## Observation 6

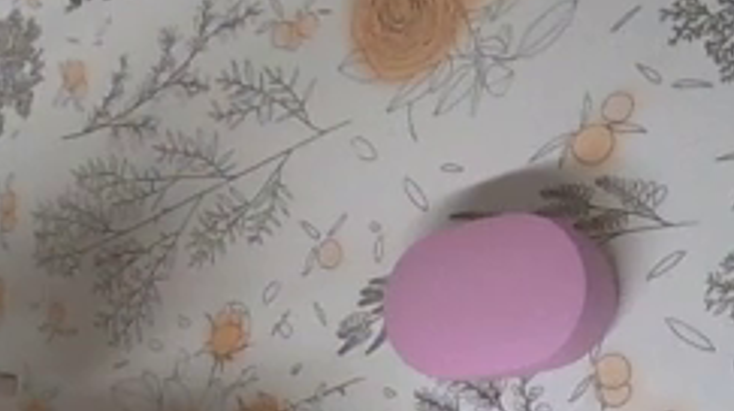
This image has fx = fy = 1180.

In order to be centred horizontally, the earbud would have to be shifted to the left.
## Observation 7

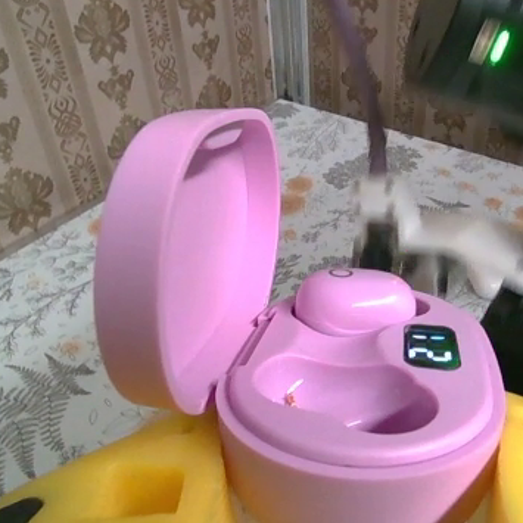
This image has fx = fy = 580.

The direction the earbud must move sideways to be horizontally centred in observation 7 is left.
